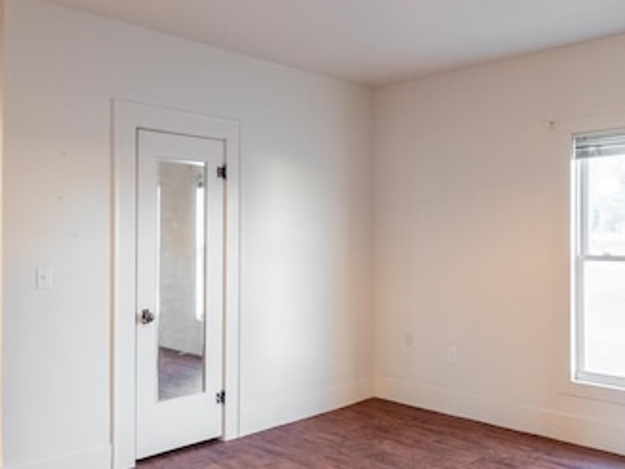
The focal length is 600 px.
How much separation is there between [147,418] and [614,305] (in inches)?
126

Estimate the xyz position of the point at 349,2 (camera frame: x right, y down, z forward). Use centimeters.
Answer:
(23, -131, 346)

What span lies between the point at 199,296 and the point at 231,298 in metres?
0.25

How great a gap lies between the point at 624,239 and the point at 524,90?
4.29 ft

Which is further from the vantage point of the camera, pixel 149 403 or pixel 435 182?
pixel 435 182

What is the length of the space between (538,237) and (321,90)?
7.07ft

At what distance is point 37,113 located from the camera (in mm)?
3594

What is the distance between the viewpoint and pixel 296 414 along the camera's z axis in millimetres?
4781

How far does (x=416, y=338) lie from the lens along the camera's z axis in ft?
16.6

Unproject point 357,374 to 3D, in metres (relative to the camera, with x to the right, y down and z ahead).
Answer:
(0.42, 1.26, 5.30)

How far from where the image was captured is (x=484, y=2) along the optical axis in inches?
133

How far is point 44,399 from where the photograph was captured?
358cm

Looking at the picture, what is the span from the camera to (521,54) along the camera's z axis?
4.29m

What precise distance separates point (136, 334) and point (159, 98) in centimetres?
153

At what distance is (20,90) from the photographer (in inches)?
139

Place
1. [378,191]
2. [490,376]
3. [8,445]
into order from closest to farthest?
1. [8,445]
2. [490,376]
3. [378,191]

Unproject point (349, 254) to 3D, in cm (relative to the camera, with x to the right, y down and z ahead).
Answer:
(35, 18, 527)

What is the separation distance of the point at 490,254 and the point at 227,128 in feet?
7.11

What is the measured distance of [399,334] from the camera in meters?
5.23

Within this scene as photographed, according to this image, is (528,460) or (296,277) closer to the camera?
(528,460)

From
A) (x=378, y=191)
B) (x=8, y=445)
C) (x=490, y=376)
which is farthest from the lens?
(x=378, y=191)

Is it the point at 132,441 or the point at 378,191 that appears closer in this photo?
the point at 132,441

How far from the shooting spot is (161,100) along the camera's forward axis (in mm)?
4095
